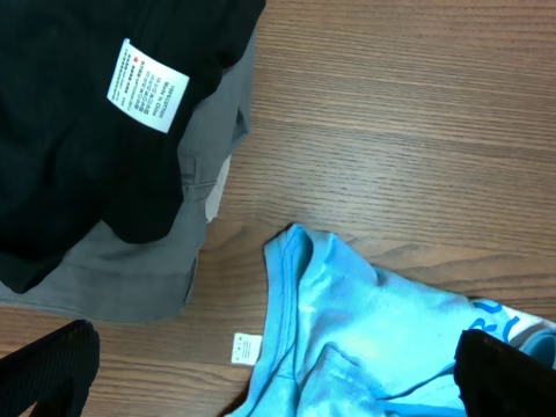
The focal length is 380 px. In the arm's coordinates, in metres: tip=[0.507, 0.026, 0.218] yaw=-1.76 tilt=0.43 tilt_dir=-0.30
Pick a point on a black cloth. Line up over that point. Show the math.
Black cloth: pixel (35, 162)
Spot straight below the gripper: (263, 242)
Gap right in the image ≈ -0.107 m
Gap up in the image ≈ 0.052 m
Image right, in the arm's axes = (cos(yaw), sin(yaw)) = (cos(-1.76), sin(-1.76)) = (-0.188, -0.982)
Image up, in the arm's axes = (-sin(yaw), cos(yaw)) = (0.982, -0.188)
Move = gap right × image right + gap up × image up = -0.107 × (-0.188, -0.982) + 0.052 × (0.982, -0.188) = (0.071, 0.095) m
Goal = tip + move = (0.507, 0.026) + (0.071, 0.095) = (0.578, 0.121) m
Length of the move = √(0.071² + 0.095²) = 0.119 m
Lined up to begin with (within 0.02 m)? 0.119 ≥ 0.02, so no
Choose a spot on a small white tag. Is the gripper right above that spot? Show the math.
Small white tag: pixel (147, 85)
Spot straight below the gripper: (263, 242)
Gap right in the image ≈ -0.050 m
Gap up in the image ≈ 0.082 m
Image right, in the arm's axes = (cos(yaw), sin(yaw)) = (cos(-1.76), sin(-1.76)) = (-0.188, -0.982)
Image up, in the arm's axes = (-sin(yaw), cos(yaw)) = (0.982, -0.188)
Move = gap right × image right + gap up × image up = -0.050 × (-0.188, -0.982) + 0.082 × (0.982, -0.188) = (0.090, 0.034) m
Goal = tip + move = (0.507, 0.026) + (0.090, 0.034) = (0.597, 0.060) m
Length of the move = √(0.090² + 0.034²) = 0.096 m
Lined up (within 0.02 m)? 0.096 ≥ 0.02, so no
